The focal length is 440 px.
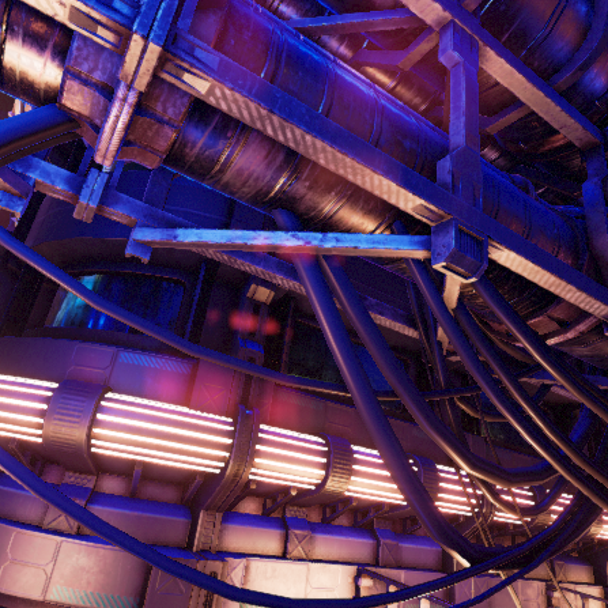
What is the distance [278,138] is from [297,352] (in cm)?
577

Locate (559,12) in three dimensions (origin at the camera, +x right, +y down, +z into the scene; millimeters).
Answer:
(2646, -3052, 4716)

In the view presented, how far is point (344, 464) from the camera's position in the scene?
652 cm

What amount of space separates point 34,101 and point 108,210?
3.62ft

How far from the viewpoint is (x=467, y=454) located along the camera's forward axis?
4.52 m

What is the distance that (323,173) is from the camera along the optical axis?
3388 millimetres

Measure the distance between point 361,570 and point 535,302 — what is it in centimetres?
483

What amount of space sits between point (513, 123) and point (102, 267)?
21.0 ft

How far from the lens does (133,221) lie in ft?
12.8

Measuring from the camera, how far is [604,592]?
34.3 ft

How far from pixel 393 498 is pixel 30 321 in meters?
7.05

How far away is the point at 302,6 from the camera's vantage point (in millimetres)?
5420

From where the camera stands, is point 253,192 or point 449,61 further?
point 449,61

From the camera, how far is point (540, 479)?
5.11m

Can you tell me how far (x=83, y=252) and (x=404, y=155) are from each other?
5.62 m

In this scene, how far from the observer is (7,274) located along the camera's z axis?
8.14m

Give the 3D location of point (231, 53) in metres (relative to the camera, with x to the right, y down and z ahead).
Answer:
(-0.49, -1.68, 2.83)

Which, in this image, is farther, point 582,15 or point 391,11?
point 582,15

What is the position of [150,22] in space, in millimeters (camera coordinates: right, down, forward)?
(-769, -1401, 2061)

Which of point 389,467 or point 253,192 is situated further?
point 389,467

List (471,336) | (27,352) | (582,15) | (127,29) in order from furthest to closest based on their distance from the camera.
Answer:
(27,352) > (582,15) > (471,336) > (127,29)

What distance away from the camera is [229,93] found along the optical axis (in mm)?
2400

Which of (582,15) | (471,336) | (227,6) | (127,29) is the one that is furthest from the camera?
(582,15)
